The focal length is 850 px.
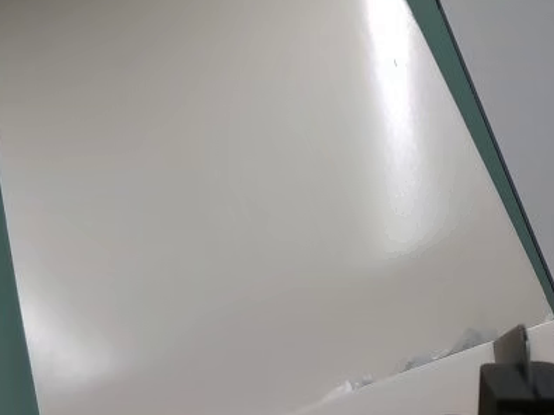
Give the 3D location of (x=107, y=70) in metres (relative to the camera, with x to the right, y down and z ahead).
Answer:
(-0.309, -0.248, 1.580)

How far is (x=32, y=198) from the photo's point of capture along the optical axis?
59.36 inches

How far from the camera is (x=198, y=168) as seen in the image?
143.6cm

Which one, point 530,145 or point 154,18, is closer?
point 530,145

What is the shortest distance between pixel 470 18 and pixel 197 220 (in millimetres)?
702

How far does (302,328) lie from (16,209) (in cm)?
57.7

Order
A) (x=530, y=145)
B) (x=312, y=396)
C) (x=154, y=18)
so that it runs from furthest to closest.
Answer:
1. (x=154, y=18)
2. (x=312, y=396)
3. (x=530, y=145)

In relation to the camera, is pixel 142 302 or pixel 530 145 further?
pixel 142 302

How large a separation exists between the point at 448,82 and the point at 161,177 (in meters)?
0.502

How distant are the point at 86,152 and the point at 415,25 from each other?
611 millimetres

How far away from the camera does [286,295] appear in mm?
1296

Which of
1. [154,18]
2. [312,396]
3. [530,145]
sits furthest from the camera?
[154,18]

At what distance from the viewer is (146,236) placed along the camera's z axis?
141.1cm

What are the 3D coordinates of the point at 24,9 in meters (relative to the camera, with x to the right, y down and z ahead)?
(-0.490, -0.385, 1.704)

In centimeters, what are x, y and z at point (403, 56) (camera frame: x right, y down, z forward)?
(20.9, -24.9, 141.6)

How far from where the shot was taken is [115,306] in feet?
4.509

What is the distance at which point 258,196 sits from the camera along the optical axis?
1.381 metres

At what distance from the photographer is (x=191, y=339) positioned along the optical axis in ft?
4.302

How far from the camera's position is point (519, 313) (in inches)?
46.40

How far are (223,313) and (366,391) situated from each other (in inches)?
12.91

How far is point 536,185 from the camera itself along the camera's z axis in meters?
0.765

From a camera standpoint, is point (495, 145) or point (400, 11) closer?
point (495, 145)

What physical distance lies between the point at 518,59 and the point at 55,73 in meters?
1.113
